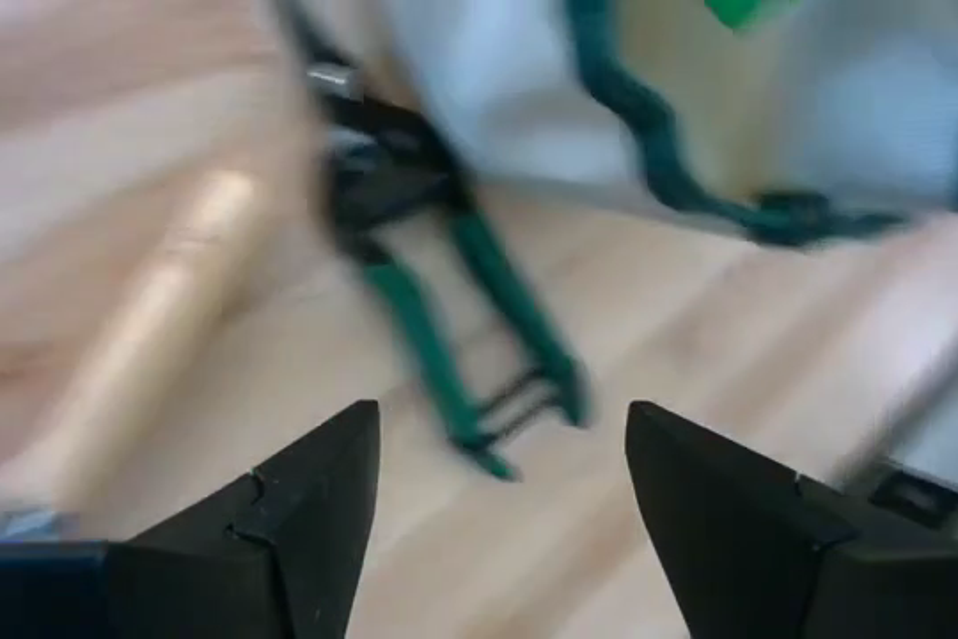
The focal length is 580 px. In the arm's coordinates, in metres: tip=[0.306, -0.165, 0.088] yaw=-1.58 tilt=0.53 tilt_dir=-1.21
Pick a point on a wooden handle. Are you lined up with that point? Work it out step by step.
Wooden handle: at (148, 338)
Where the gripper would land: (366, 350)
Gap right in the image: about -0.059 m
Gap up in the image: about 0.010 m
Image right, in the arm's axes = (cos(yaw), sin(yaw)) = (cos(-1.58), sin(-1.58)) = (-0.009, -1.000)
Image up, in the arm's axes = (-sin(yaw), cos(yaw)) = (1.000, -0.009)
Move = gap right * image right + gap up * image up = -0.059 * (-0.009, -1.000) + 0.010 * (1.000, -0.009) = (0.011, 0.059) m
New position = tip + move = (0.306, -0.165) + (0.011, 0.059) = (0.317, -0.106) m
Length of the move = sqrt(0.011^2 + 0.059^2) = 0.060 m
Lined up (within 0.02 m)? 0.060 >= 0.02, so no
